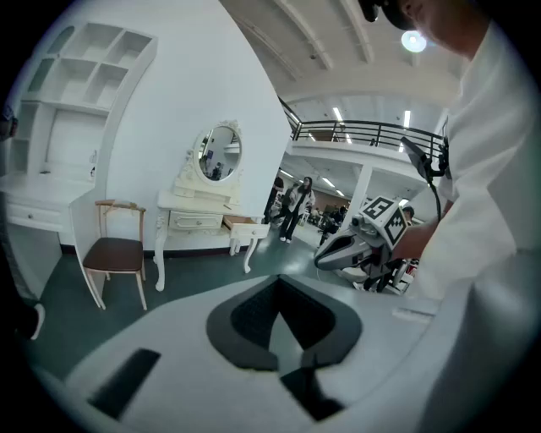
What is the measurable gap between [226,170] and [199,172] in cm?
33.3

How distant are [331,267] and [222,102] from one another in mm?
1606

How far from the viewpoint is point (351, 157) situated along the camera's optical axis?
2.725 m

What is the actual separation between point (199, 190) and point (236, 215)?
0.417 metres

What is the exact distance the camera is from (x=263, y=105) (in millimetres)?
1368

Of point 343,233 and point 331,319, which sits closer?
point 331,319

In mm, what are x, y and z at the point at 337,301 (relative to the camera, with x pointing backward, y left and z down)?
(-63, -39, 51)

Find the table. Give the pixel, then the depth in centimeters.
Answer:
(199,222), 84.8 centimeters

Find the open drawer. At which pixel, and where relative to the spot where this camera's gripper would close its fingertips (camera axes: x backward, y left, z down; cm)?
(246, 226), offset (-87.1, 21.1, 2.4)

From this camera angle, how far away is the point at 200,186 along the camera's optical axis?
1142mm

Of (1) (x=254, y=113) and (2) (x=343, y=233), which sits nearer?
(2) (x=343, y=233)

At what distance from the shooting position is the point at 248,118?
1297 millimetres

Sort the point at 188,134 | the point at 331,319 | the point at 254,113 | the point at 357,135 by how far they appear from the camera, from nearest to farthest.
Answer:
the point at 331,319, the point at 188,134, the point at 254,113, the point at 357,135

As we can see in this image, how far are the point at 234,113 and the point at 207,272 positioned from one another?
1.732m

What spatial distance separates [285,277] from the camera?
0.098 meters

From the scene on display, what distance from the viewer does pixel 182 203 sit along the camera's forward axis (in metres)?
0.822

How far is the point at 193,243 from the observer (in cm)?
129.6

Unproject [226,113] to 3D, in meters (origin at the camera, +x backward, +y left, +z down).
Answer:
(-1.076, 0.481, -1.068)

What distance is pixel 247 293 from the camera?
0.252 ft
